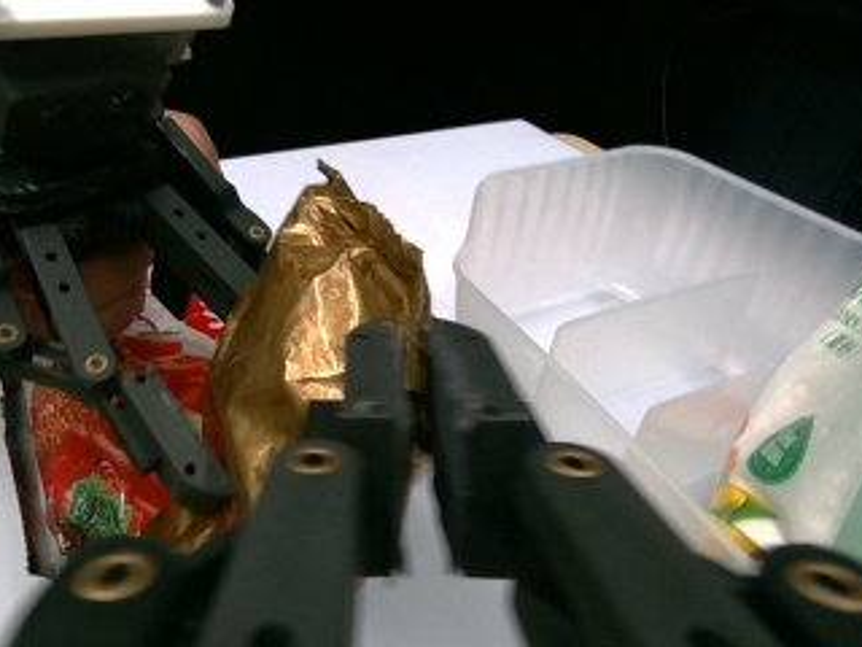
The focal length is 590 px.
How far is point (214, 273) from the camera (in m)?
0.183
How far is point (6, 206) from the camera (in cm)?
15.6
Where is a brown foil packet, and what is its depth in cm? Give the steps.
Location: (338, 281)
Edge pixels: (238, 503), (394, 232)
Apparent span = √((394 − 238)² + (503 − 232)²) = 313 px
Physical span ≈ 7.5 cm
Depth = focal length × physical span / apparent span = 590 × 7.5 / 313 = 14.1 cm
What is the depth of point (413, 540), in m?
0.236
